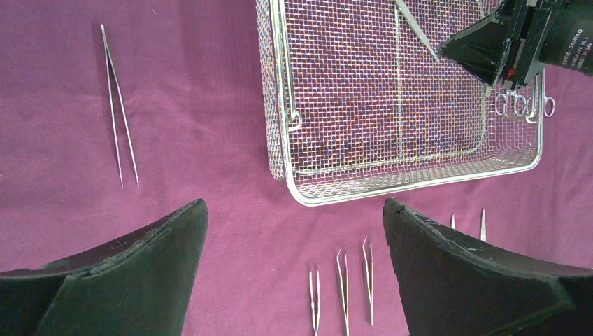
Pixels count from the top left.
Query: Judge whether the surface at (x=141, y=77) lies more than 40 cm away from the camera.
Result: No.
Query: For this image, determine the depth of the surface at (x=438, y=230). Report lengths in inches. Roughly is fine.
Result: Around 4 in.
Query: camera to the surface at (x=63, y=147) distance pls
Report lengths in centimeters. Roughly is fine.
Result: Around 24 cm.
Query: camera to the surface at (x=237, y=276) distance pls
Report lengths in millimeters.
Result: Around 304 mm.
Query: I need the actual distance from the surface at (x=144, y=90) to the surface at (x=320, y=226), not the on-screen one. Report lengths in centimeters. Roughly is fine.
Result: Around 22 cm.
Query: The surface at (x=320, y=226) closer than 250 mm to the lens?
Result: No.
